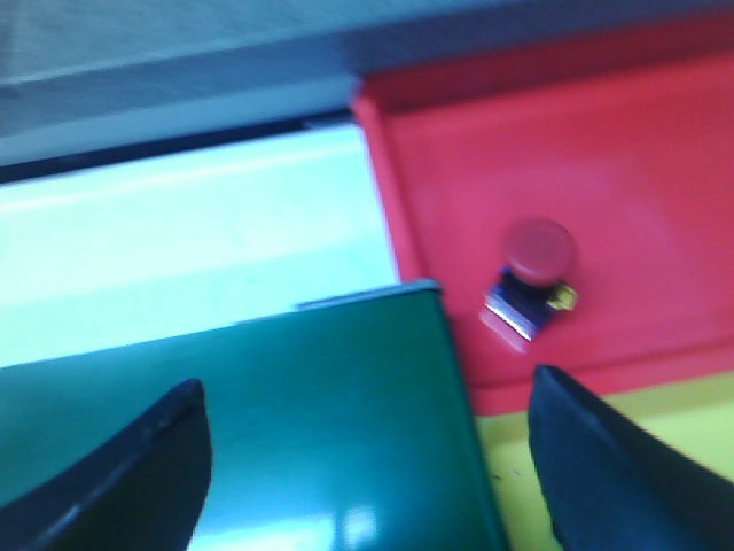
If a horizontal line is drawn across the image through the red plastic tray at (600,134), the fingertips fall below it.
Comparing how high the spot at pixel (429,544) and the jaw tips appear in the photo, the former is lower.
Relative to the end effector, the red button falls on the right.
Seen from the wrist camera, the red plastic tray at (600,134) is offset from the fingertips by 7 in right.
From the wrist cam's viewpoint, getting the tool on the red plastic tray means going up.
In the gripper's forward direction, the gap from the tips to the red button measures 7 in.
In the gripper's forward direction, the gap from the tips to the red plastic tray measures 13 in.
